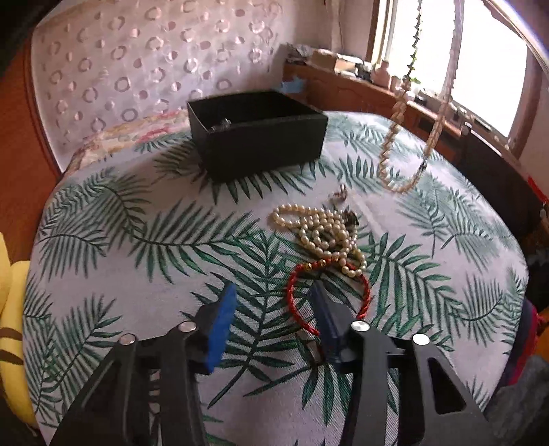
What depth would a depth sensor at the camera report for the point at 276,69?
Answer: 167.7 centimeters
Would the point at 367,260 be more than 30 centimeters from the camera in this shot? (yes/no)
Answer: no
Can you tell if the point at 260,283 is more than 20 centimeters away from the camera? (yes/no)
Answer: no
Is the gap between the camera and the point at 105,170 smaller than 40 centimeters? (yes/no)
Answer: yes
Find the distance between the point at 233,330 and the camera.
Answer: 11.4 centimeters
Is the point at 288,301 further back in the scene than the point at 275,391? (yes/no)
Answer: yes
